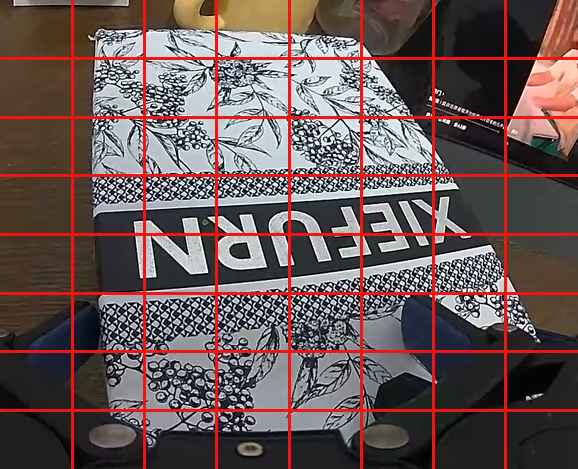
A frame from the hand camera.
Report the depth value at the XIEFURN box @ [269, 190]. 16.6 centimeters
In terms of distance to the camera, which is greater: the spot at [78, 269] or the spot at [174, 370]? the spot at [78, 269]
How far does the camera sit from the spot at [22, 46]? 29.4 centimeters
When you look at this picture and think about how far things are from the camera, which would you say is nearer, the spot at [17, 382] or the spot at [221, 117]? the spot at [17, 382]
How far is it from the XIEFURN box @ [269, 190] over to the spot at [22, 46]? 26.8 centimeters
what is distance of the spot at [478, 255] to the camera 17.2 centimeters
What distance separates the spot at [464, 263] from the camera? 16.9 centimeters
